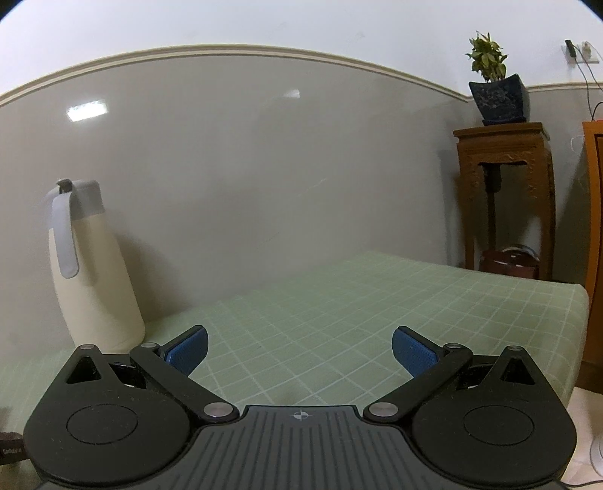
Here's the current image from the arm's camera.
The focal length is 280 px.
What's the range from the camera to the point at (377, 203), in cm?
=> The point at (377, 203) sits about 72.9 cm away.
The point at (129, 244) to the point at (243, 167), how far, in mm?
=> I get 272 mm.
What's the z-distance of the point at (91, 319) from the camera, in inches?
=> Looks like 12.0 in.
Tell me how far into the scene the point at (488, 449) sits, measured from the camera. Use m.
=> That's 0.037 m.
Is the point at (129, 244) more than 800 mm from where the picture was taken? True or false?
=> False
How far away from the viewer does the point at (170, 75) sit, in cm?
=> Approximately 44.3 cm.
